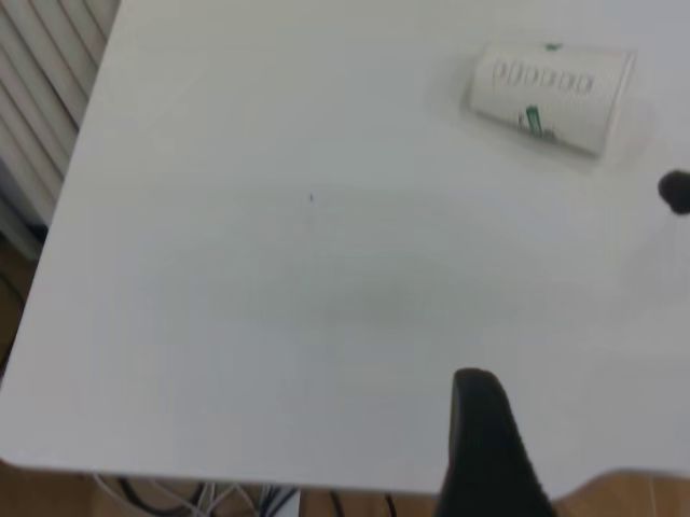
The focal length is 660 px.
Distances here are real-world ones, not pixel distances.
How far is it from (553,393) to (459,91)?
28.8 cm

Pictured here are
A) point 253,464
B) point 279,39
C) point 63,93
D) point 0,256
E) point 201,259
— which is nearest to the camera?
point 253,464

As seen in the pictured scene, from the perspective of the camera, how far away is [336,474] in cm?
45.2

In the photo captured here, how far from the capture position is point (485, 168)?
0.568 m

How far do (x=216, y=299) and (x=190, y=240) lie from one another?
5.9 cm

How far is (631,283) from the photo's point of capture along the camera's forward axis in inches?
20.34

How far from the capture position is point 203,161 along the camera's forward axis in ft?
1.885

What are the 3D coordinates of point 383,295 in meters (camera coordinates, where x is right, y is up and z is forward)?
(0.024, -0.023, 0.514)

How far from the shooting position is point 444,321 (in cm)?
50.4

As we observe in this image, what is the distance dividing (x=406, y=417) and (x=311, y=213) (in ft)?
0.610

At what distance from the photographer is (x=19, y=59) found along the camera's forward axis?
77.8 centimetres

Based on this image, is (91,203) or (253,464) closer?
(253,464)

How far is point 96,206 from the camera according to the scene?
1.816 ft

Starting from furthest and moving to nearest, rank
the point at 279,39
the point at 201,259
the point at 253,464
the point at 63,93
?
the point at 63,93 > the point at 279,39 > the point at 201,259 > the point at 253,464

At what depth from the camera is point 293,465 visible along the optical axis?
17.93 inches

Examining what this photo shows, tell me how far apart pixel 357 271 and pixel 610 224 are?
210mm

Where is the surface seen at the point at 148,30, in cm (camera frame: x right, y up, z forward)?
(-19.7, 22.9, 64.4)

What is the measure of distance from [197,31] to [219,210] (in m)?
0.206

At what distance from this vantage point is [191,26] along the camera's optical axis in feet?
2.121

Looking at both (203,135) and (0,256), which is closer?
(203,135)

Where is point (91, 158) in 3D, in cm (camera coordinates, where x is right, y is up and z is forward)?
(-22.6, 9.3, 57.6)

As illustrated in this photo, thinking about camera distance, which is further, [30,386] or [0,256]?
[0,256]

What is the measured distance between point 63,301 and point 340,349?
21.8cm
